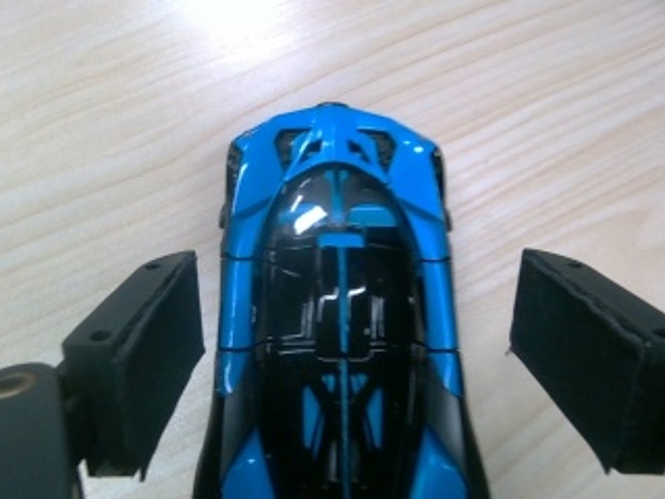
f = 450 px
The spot at <530, 161> and the car at <337, 312> are 10.7 cm apart.
Between the spot at <385, 283> and the spot at <528, 356>, the object deeper in the scene is the spot at <385, 283>.
The camera sees the spot at <395, 298> at a depth of 11.7 cm.
Measured from the camera, the spot at <431, 381> is 11.0 cm away.
In this image, the depth of the car at <337, 312> is roughly 11.0 cm.
The distance between the lens and the spot at <530, 161> is 17.1 cm.
The distance from the camera to the spot at <614, 246> is 15.9 cm.
In this image, the depth of the spot at <281, 333> is roughly 10.9 cm.
